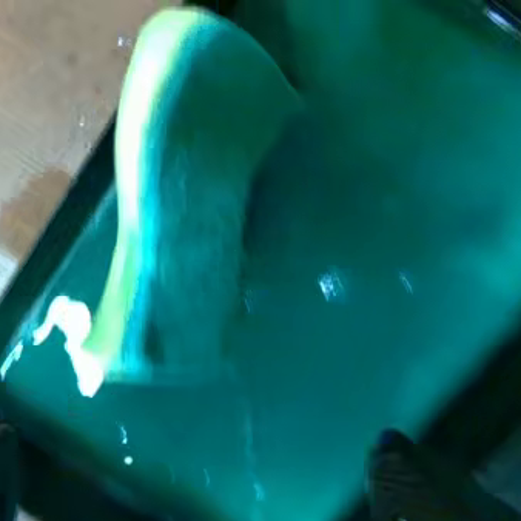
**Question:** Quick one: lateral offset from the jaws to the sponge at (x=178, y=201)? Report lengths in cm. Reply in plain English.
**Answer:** I'd say 0.5 centimetres left.

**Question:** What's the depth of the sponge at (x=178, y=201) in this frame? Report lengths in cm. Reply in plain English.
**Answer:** Around 15.8 centimetres.

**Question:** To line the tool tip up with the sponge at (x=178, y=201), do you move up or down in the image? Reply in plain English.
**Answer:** Up, as the camera sees it.

